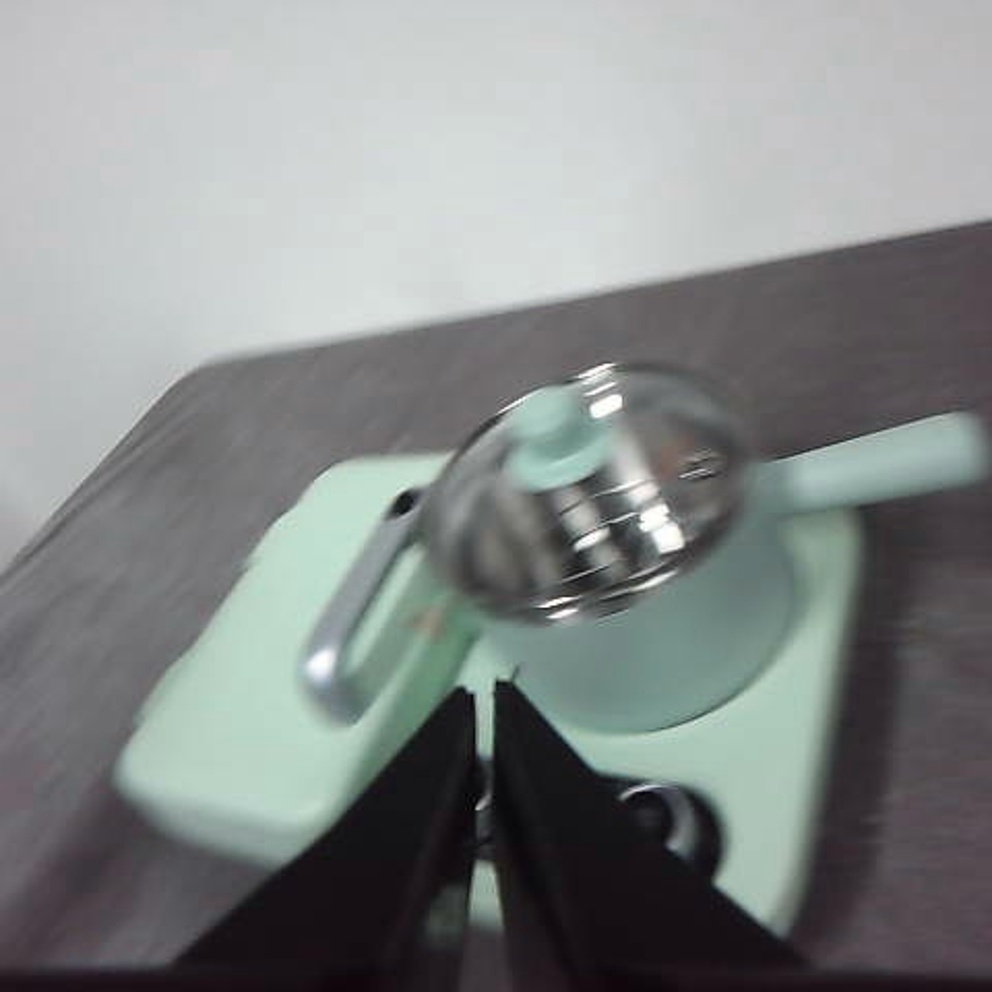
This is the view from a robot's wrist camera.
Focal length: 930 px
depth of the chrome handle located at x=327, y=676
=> 17.2 inches
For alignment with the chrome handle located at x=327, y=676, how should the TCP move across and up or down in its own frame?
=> left 2.8 inches, down 6.5 inches
